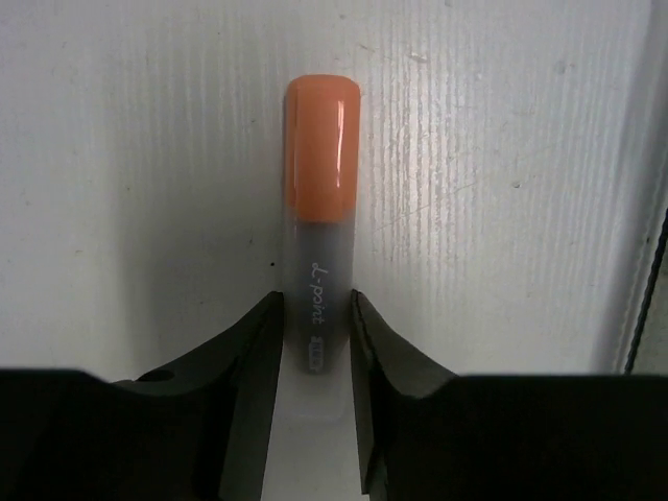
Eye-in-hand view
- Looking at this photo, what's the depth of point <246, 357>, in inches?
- Roughly 3.5 in.
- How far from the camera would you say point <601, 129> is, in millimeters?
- Roughly 140 mm.
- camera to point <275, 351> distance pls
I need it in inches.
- Roughly 5.0 in.
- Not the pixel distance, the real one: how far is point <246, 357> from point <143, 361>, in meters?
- Roughly 0.085 m.
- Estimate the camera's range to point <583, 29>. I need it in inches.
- Roughly 5.3 in.
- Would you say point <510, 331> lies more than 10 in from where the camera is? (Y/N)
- N.
